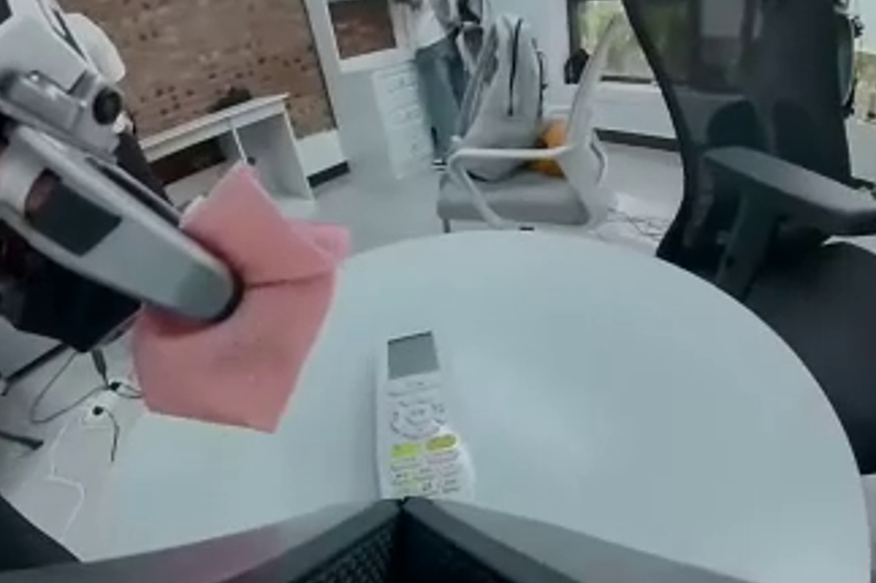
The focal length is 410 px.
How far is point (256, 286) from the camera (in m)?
0.15
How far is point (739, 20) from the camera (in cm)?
54.6
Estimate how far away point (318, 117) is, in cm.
297.4
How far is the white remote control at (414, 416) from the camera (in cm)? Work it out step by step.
Actual size: about 4.8 cm
Edge pixels: (375, 416), (454, 416)
Size in pixels = 454 - 375 = 79 px
Depth = focal length * actual size / size in pixels = 410 * 4.8 / 79 = 24.9 cm
